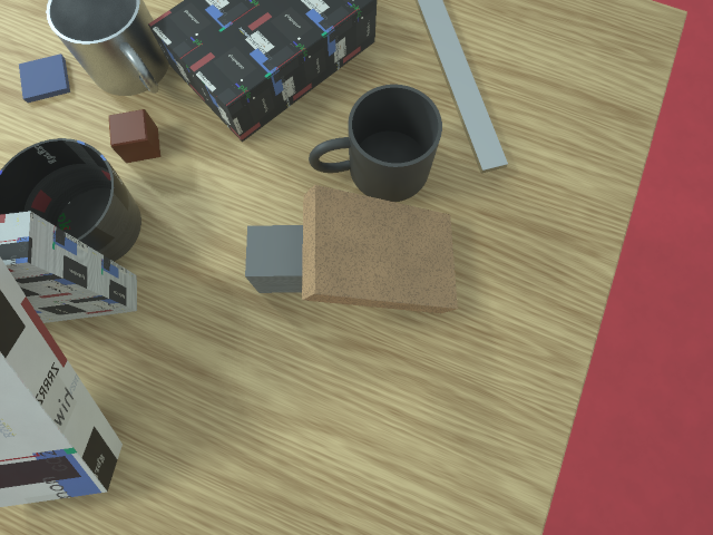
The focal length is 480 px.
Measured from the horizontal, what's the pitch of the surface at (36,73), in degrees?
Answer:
0 deg.
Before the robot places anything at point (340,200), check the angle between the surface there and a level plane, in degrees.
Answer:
29 deg.
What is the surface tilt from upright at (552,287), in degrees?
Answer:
90 deg.
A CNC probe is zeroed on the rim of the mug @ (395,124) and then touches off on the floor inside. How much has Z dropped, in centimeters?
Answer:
7.2 cm.
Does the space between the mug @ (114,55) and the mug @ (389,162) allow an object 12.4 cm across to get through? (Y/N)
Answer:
Y.
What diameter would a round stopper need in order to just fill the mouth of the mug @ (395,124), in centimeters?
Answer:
7.7 cm.
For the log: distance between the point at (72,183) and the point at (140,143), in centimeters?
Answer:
7.8 cm.
